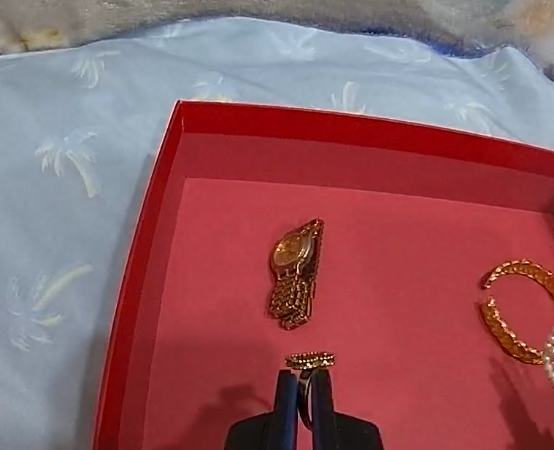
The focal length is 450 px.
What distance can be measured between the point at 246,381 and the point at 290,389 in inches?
2.55

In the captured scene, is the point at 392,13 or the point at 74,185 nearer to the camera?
the point at 74,185

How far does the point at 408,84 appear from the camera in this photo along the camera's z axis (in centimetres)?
29.0

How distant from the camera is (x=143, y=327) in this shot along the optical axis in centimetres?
15.5

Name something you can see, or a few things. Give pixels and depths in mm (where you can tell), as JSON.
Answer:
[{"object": "open gold bangle", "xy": [527, 314]}, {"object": "gold ring", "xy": [313, 360]}, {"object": "gold watch", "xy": [295, 273], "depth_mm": 193}]

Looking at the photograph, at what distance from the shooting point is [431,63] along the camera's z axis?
31.7 cm

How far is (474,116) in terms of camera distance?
0.274 metres

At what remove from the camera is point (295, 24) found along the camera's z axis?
33.9cm

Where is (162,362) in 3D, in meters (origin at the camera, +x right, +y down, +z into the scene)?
(-0.046, 0.053, 0.168)

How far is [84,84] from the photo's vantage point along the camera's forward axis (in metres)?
0.274

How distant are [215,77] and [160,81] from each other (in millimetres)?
37

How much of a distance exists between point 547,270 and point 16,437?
0.276 meters

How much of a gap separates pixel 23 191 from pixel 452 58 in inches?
12.65

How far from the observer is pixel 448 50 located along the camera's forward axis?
13.38 inches

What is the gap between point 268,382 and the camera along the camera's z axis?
16.8cm

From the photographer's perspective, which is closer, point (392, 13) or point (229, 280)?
point (229, 280)

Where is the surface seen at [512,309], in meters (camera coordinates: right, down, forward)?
(0.119, 0.041, 0.202)

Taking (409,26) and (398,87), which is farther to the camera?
(409,26)
